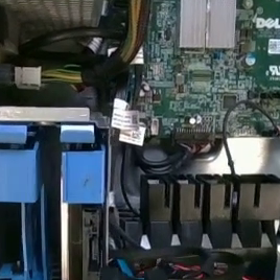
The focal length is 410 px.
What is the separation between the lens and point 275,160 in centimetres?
37.6

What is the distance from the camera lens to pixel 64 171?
7.84 inches

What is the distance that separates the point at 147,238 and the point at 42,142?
0.351 feet

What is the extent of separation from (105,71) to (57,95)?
0.147ft

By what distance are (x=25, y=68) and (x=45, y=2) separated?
0.051 meters

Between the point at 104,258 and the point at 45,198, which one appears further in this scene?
the point at 45,198

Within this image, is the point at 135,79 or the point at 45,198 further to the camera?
the point at 135,79

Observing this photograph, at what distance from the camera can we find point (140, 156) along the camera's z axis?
0.340m

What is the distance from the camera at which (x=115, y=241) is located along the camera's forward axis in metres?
0.254

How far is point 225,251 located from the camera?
274 mm

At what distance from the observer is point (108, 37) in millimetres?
256

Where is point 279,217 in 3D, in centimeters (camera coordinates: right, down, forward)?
(9.5, 5.4, 28.9)

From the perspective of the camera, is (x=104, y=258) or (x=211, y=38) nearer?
(x=104, y=258)

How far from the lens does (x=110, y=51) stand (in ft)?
0.922

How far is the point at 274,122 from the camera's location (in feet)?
1.126

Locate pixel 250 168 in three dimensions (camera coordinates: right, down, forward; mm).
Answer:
(97, 26, 373)

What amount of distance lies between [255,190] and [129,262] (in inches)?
3.97
